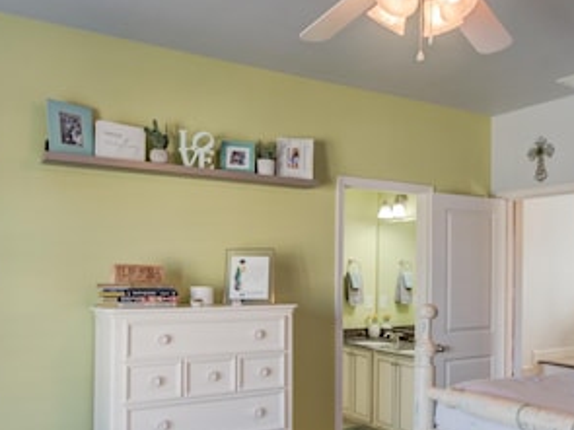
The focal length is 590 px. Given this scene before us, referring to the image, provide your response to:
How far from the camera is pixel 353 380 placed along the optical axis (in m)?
5.20

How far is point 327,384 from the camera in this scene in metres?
3.68

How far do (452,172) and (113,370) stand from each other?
271 cm

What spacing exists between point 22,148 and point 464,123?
9.51 feet

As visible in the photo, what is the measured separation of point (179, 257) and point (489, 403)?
6.67 ft

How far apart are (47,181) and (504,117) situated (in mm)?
3113

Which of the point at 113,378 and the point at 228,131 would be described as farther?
the point at 228,131

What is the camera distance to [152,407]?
9.21ft

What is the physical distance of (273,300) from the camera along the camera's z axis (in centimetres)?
335

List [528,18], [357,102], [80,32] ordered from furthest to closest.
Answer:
[357,102] > [80,32] > [528,18]

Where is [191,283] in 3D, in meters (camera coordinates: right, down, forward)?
(-0.51, 0.39, 3.38)

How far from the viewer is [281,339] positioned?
3114mm

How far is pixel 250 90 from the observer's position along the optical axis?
144 inches

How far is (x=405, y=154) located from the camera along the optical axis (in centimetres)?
411

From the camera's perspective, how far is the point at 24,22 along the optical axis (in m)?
3.16

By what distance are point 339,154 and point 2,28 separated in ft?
6.18

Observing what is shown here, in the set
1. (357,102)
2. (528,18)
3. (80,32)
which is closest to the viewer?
(528,18)

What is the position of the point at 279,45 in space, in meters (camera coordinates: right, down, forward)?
(-0.02, -0.89, 3.29)

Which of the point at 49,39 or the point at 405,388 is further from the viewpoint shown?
the point at 405,388

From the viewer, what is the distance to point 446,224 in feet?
13.5

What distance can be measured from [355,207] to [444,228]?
5.62ft

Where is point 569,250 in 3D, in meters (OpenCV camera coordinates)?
(2.47, 0.30, 4.87)

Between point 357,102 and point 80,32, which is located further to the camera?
point 357,102
